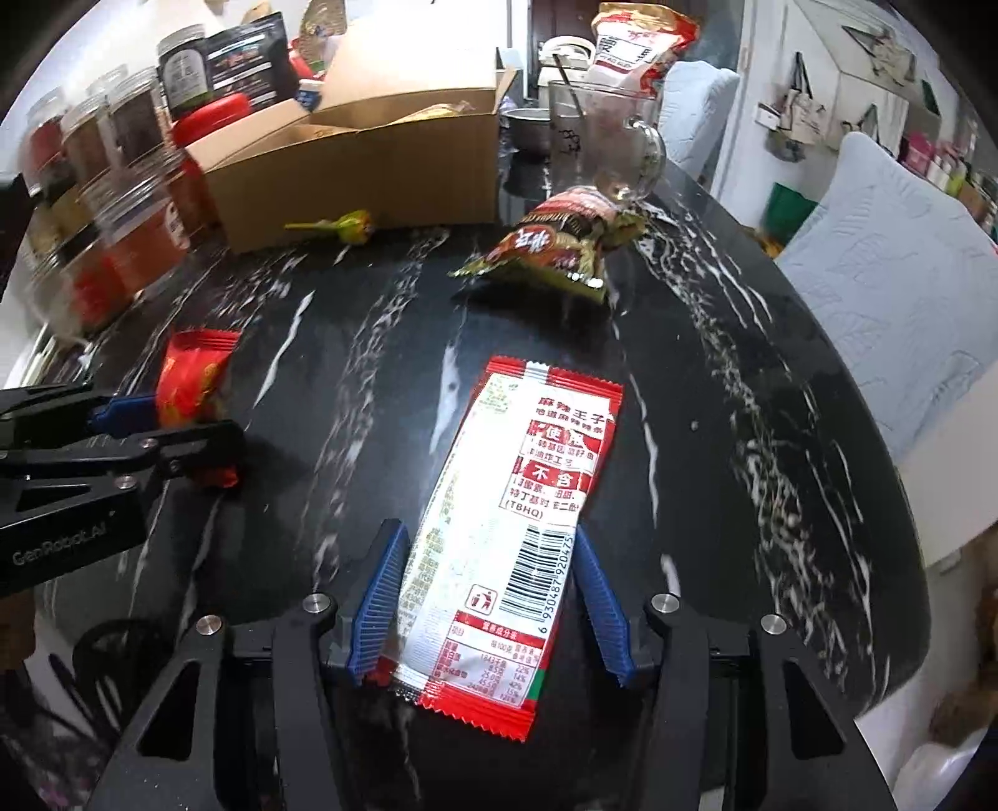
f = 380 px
Prompt: Jaw opening for the white-and-red snack packet at pixel x=486, y=573 in m? Format: JSON
Response: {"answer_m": 0.050}

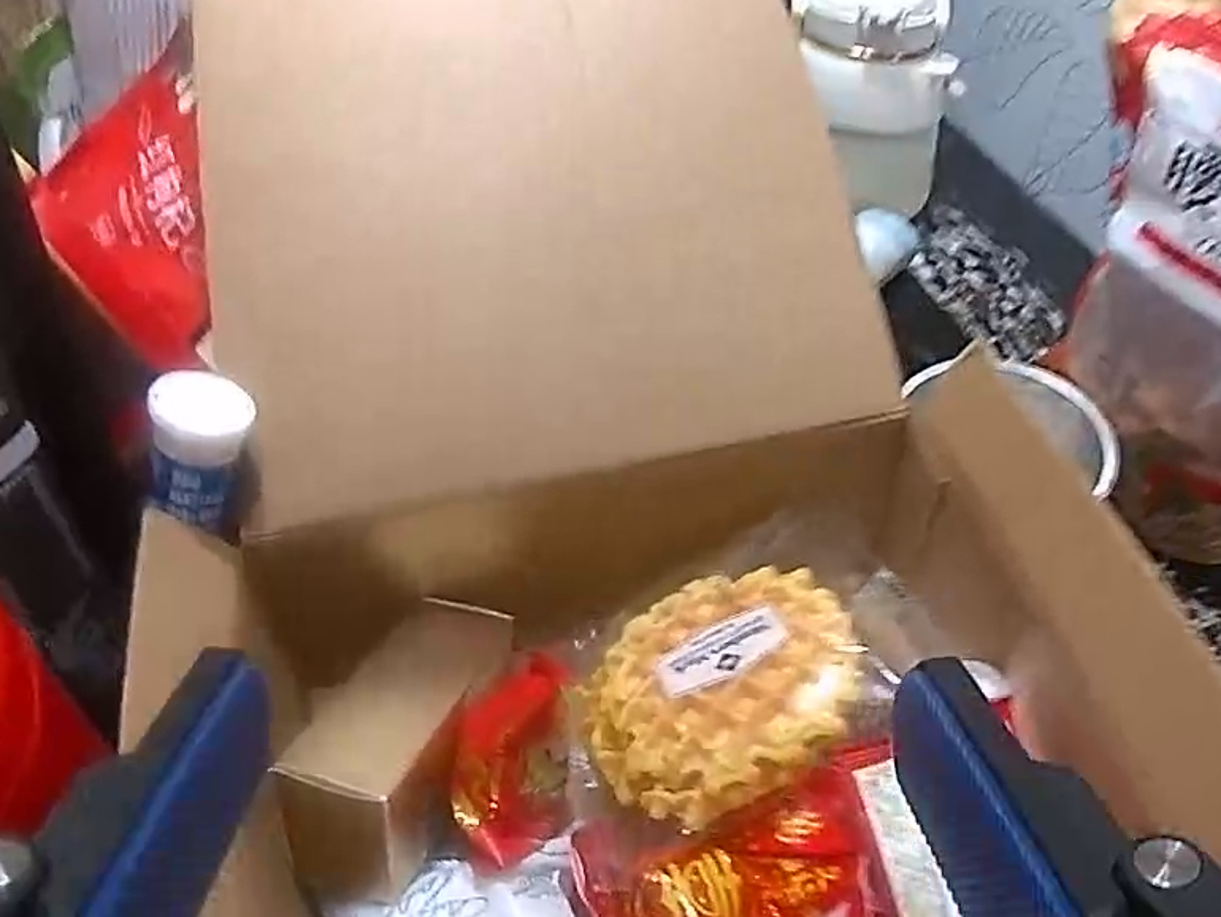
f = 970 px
Prompt: Jaw opening for the red snack packet at pixel x=509, y=749 in m? Format: JSON
Response: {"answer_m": 0.032}

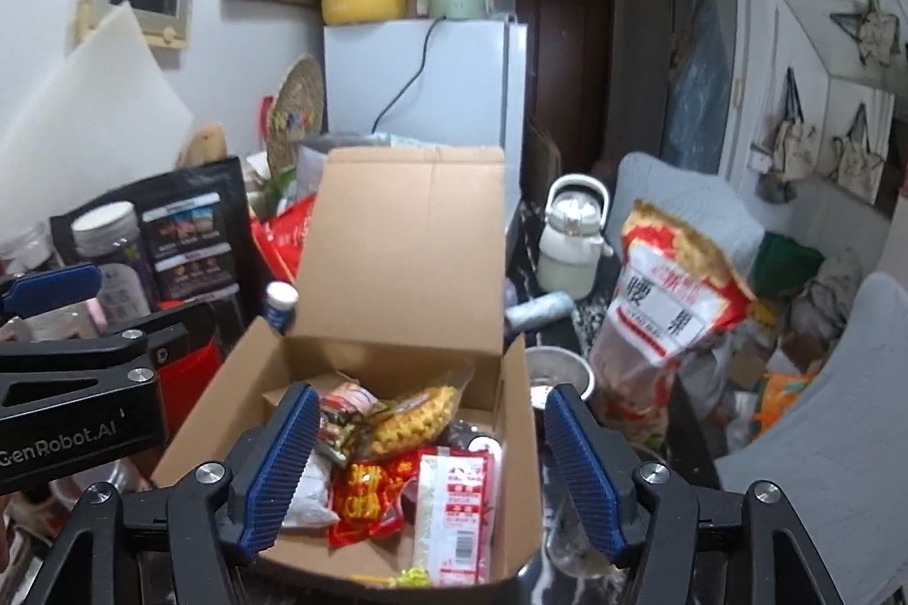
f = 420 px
Prompt: Jaw opening for the white kettle at pixel x=570, y=244 in m? Format: JSON
Response: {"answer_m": 0.097}

